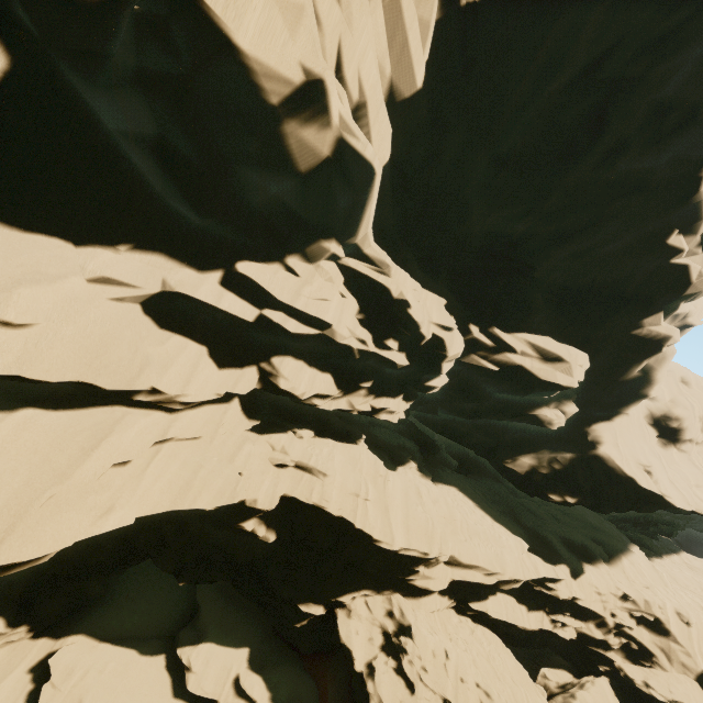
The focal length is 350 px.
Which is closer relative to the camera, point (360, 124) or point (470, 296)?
point (360, 124)

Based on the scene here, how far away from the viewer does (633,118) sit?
15.4 m

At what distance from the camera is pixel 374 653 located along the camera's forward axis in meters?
13.9

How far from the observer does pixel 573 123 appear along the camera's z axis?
15.7 m

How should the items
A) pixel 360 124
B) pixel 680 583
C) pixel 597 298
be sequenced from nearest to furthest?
pixel 360 124
pixel 597 298
pixel 680 583

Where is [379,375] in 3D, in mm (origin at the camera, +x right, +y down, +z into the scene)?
(1285, 1083, 16125)

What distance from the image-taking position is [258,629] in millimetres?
17031

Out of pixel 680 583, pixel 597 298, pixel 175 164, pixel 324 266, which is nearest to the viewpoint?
pixel 175 164

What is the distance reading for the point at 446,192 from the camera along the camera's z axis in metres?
17.8

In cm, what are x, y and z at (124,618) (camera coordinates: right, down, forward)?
(-1013, 1195, 1570)

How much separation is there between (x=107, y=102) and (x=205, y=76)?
2586 millimetres

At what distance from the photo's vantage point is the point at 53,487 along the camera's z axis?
270 inches

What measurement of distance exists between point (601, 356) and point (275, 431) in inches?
767

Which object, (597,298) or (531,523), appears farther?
(531,523)

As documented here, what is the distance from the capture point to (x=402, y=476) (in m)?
18.9

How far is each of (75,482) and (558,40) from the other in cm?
2217

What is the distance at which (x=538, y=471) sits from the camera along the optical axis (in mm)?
22547

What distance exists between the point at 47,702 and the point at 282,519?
1021 cm

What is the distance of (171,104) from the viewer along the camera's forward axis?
652cm

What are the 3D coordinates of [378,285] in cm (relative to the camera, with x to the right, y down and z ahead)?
(104, -258, 1365)

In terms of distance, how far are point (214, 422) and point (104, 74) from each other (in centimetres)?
872

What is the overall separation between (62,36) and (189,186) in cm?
297

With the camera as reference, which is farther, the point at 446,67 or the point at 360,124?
the point at 446,67
